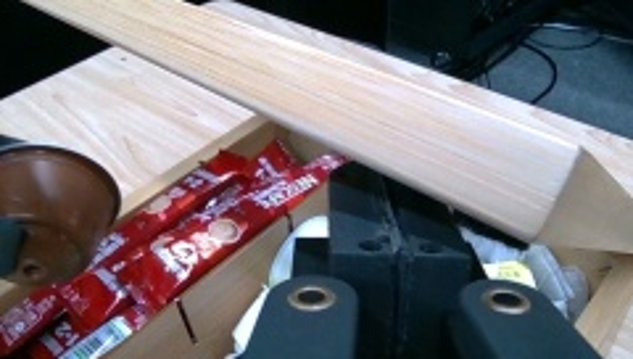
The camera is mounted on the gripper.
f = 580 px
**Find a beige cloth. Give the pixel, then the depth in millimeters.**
no beige cloth in view

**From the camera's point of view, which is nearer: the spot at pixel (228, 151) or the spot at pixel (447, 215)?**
spot at pixel (447, 215)

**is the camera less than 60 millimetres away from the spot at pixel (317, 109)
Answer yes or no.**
no

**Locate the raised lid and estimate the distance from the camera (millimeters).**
(299, 98), 93 millimetres

